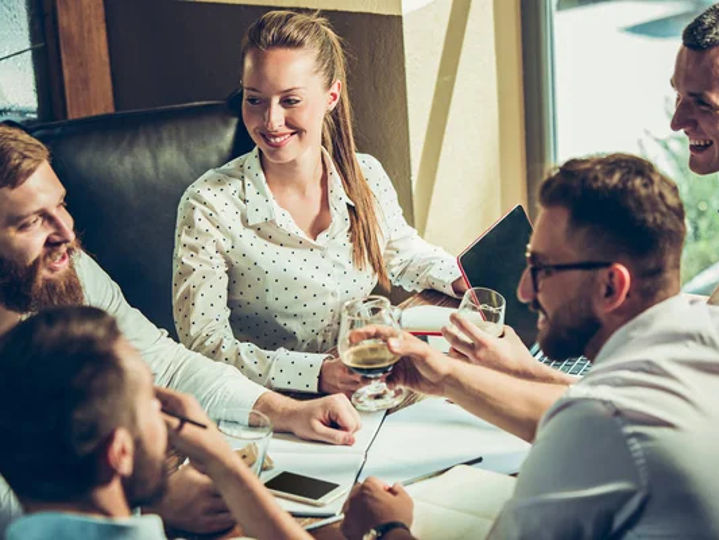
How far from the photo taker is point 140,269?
2472 mm

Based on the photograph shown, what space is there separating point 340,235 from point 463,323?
602 mm

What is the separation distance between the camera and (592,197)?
3.97 feet

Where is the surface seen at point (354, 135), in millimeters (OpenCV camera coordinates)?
(-16, -394, 2645)

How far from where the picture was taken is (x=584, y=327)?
125 cm

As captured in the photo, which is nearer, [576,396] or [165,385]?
[576,396]

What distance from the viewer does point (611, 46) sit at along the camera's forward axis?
2.76m

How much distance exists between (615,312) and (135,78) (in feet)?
7.71

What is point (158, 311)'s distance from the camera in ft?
8.34

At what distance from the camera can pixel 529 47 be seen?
2.79 m

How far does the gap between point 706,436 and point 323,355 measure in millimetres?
879

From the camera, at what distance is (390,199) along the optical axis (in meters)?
2.36

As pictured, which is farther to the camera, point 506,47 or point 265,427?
point 506,47

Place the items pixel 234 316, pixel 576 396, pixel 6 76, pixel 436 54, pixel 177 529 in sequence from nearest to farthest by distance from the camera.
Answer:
pixel 576 396 < pixel 177 529 < pixel 234 316 < pixel 436 54 < pixel 6 76

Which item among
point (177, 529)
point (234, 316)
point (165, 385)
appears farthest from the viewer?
point (234, 316)

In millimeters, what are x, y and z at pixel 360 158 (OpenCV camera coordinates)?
(4, -291, 2356)

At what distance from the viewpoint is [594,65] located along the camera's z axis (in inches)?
110

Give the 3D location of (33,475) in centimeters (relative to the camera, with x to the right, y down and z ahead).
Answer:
(-35, 22, 97)

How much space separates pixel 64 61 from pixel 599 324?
2.39 m

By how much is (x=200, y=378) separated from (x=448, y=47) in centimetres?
131

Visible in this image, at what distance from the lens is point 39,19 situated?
306 cm

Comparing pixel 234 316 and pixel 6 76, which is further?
pixel 6 76

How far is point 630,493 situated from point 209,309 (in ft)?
3.69
